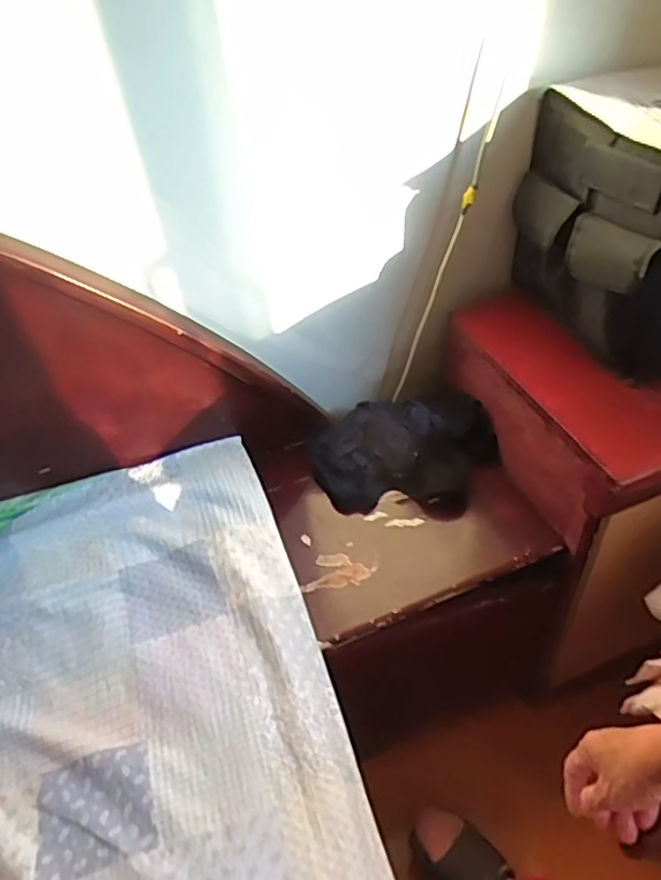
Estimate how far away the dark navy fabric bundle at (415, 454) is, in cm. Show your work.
Endpoints: (309, 454), (498, 454)
Actual size ≈ 29.2 cm
Size in pixels = 498 − 309 = 189 px
Focal length ≈ 640 px
Distance = focal length × actual size / size in pixels = 640 × 29.2 / 189 = 98.9 cm
